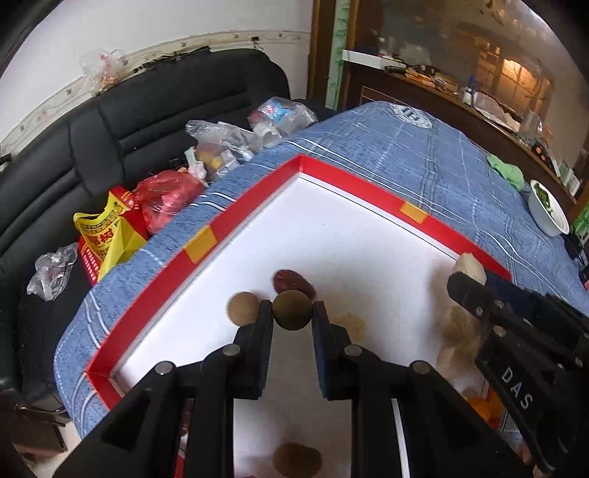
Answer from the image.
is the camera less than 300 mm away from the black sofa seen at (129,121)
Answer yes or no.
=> no
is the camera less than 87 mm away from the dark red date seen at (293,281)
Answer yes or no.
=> no
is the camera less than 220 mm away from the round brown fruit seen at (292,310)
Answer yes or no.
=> yes
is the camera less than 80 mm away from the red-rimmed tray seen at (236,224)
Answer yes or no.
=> no
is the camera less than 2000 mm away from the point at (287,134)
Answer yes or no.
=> yes
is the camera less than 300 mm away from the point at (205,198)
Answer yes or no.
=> yes
